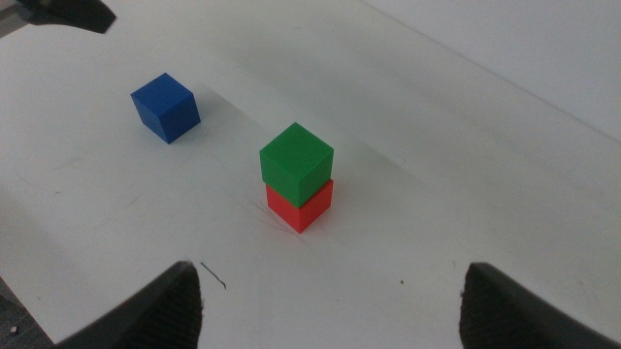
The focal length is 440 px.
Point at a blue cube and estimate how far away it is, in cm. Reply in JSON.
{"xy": [165, 102], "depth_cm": 49.5}
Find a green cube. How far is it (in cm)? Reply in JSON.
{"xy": [296, 155], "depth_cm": 40.7}
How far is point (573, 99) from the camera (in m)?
0.57
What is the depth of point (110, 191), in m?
0.49
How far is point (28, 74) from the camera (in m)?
0.59
